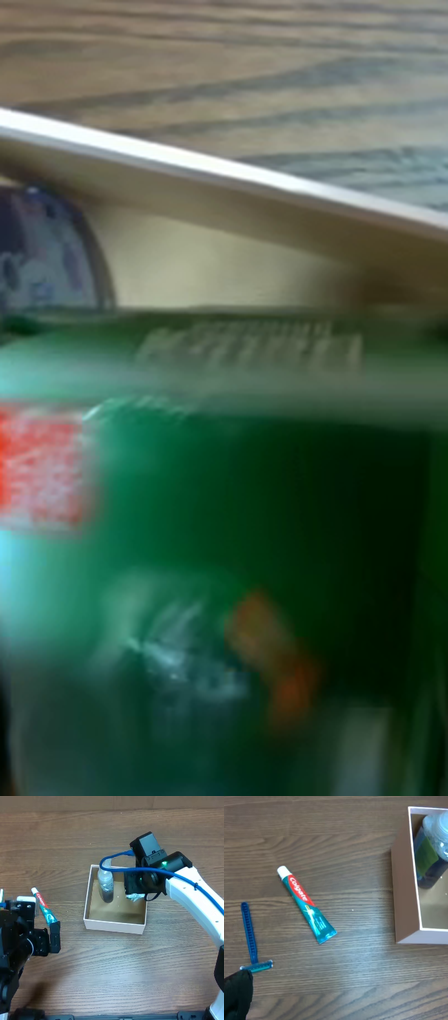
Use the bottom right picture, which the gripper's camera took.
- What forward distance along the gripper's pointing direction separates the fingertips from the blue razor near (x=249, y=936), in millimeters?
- 189 millimetres
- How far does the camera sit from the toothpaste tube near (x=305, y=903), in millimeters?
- 323 millimetres
